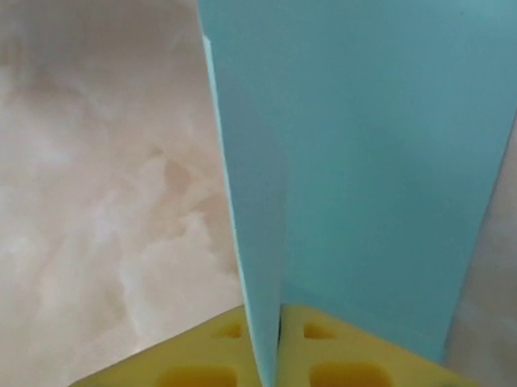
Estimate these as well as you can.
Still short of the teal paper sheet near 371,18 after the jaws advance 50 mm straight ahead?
Yes.
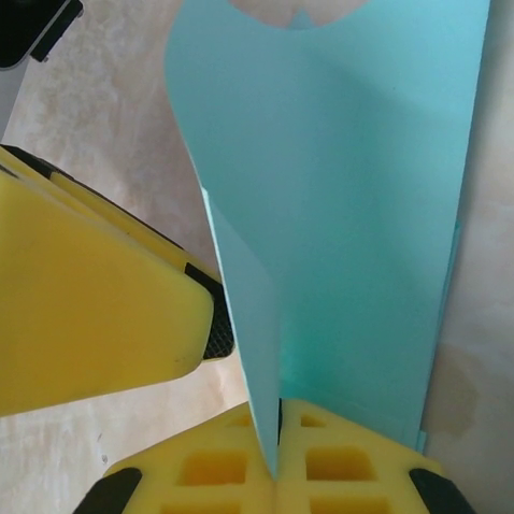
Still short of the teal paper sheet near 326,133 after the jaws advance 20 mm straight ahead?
Yes.
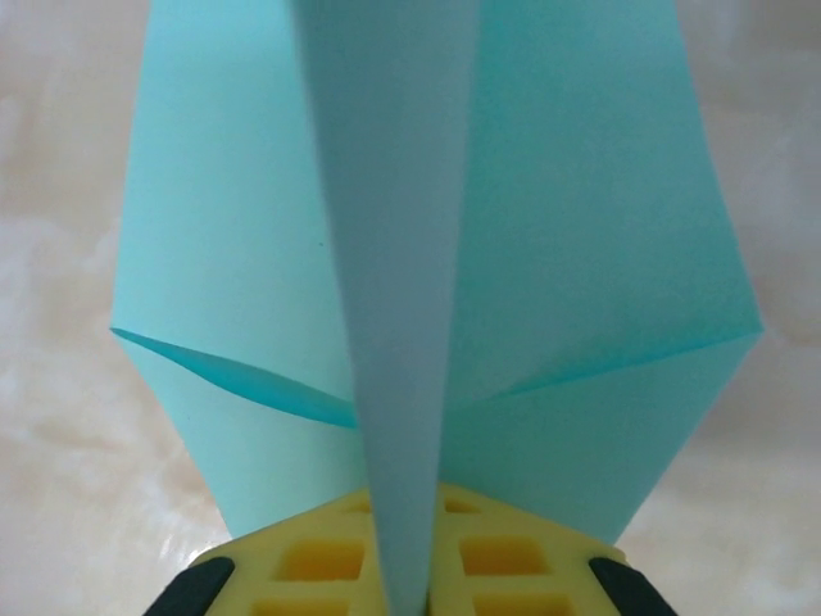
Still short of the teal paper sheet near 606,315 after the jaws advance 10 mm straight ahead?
Yes.
